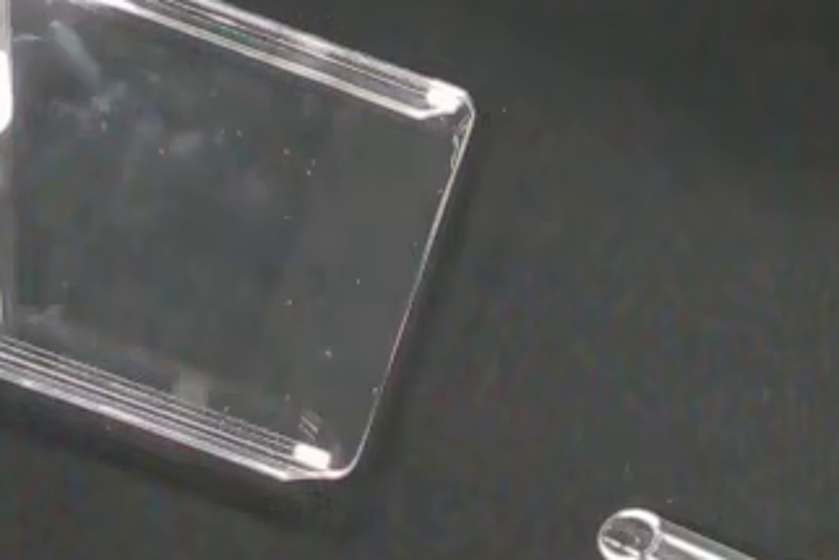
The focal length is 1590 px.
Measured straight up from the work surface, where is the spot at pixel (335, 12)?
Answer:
0.000 meters
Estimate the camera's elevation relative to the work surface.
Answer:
0.303 meters
